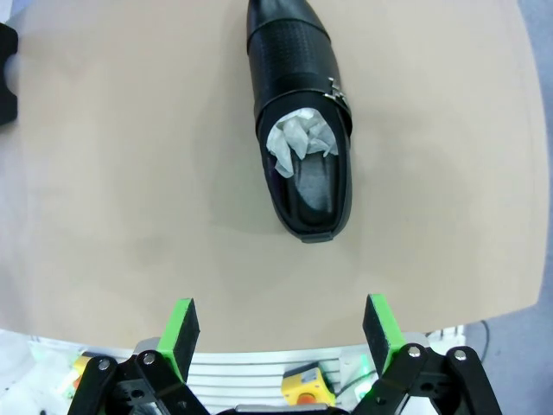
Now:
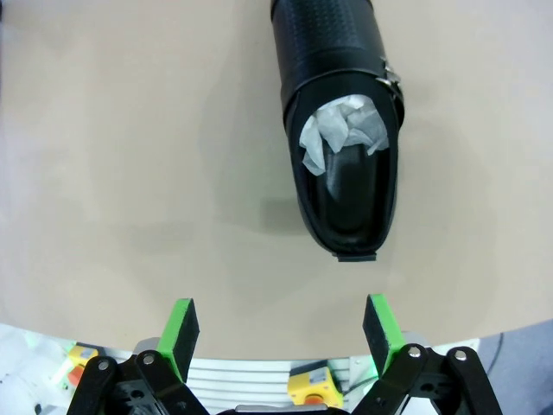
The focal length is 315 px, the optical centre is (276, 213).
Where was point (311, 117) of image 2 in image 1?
[275, 128]
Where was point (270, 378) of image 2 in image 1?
[265, 381]
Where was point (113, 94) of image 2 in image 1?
[120, 118]
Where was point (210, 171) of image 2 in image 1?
[202, 182]
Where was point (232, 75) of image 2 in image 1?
[219, 101]
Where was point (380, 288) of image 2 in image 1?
[354, 280]
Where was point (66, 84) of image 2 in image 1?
[78, 109]
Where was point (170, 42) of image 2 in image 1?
[167, 74]
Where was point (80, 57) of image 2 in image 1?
[90, 86]
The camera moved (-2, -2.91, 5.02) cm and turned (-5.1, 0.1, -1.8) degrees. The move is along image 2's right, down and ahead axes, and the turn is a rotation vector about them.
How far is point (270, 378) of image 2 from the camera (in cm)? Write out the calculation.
Match in image 1: (265, 381)
Lens distortion: too large to triangulate
Depth by eye ~ 53.0 cm
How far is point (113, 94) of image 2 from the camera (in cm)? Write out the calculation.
Match in image 1: (120, 118)
Lens distortion: too large to triangulate
Depth by eye ~ 28.1 cm
